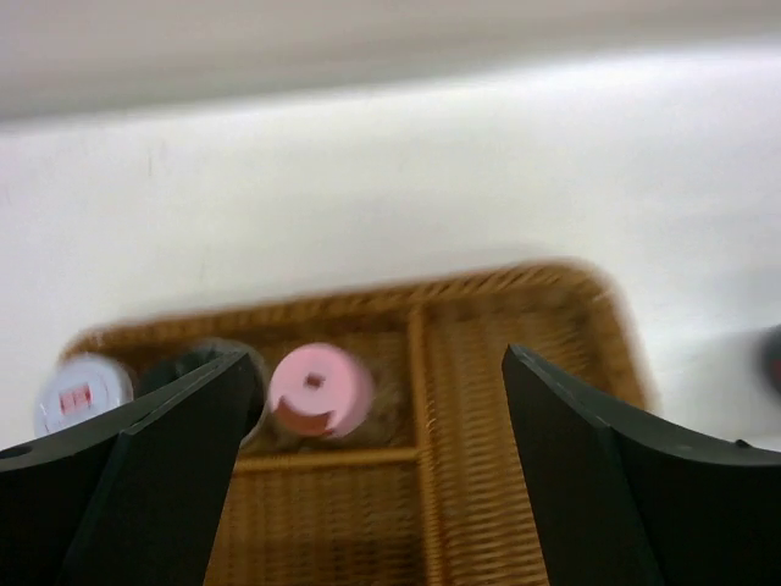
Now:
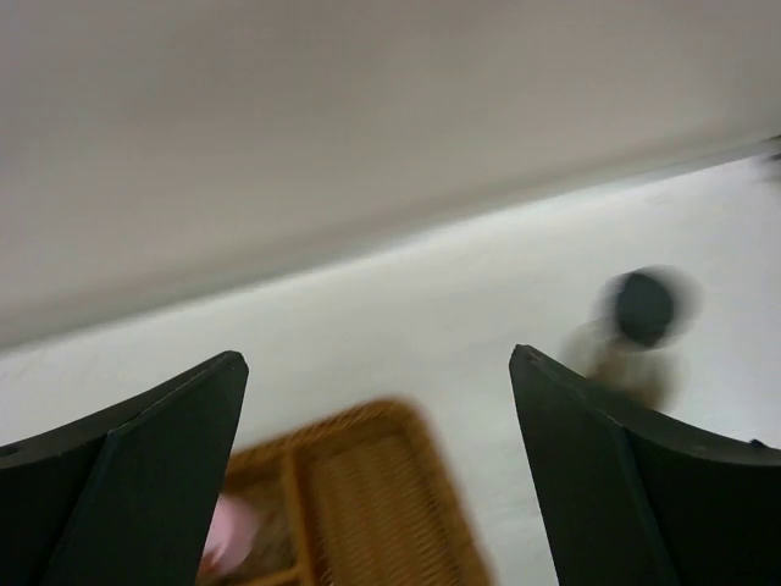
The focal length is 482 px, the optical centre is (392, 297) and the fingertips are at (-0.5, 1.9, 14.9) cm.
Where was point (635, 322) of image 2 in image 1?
out of view
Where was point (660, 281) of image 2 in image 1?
out of view
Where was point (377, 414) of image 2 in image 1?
[549, 282]
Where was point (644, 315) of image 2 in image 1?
out of view
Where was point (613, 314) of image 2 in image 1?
out of view
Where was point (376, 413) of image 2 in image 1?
[547, 280]
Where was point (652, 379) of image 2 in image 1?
out of view
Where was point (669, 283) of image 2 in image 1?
out of view
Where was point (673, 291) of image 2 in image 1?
out of view
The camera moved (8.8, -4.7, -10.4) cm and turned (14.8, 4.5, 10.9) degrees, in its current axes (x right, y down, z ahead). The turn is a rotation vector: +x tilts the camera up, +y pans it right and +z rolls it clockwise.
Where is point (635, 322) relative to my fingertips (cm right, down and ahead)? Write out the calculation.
Same point in image 1: out of view, so can't triangulate
Depth ≈ 22.6 cm
Right of the camera = (x - centre x) × depth / focal length = (635 - 392) × 22.6 / 482 = 11.4 cm
Down from the camera = (y - centre y) × depth / focal length = (322 - 297) × 22.6 / 482 = 1.2 cm
Offset = (right, down, depth) - fingertips = (11.4, 1.2, 22.6) - (-0.5, 1.9, 14.9) = (11.9, -0.7, 7.7) cm
Between the fingers? no
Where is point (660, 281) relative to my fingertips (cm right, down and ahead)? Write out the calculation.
Same point in image 1: out of view, so can't triangulate
Depth ≈ 22.9 cm
Right of the camera ≈ 12.9 cm
Down from the camera ≈ -0.8 cm
Offset = (right, down, depth) - fingertips = (12.9, -0.8, 22.9) - (-0.5, 1.9, 14.9) = (13.4, -2.7, 8.0) cm
Between the fingers? no
